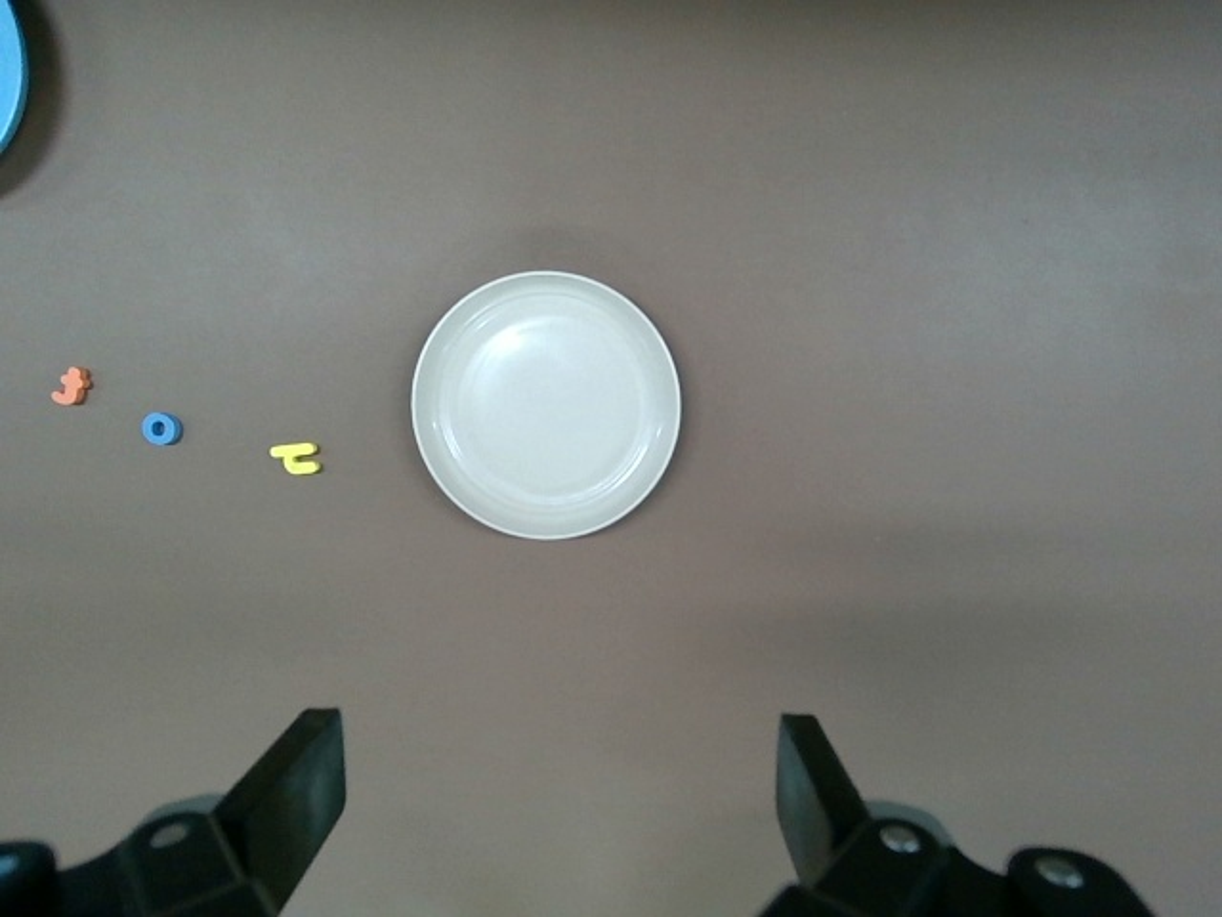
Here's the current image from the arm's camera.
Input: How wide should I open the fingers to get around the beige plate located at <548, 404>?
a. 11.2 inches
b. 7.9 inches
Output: b. 7.9 inches
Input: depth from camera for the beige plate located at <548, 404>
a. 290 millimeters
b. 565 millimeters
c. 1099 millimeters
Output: b. 565 millimeters
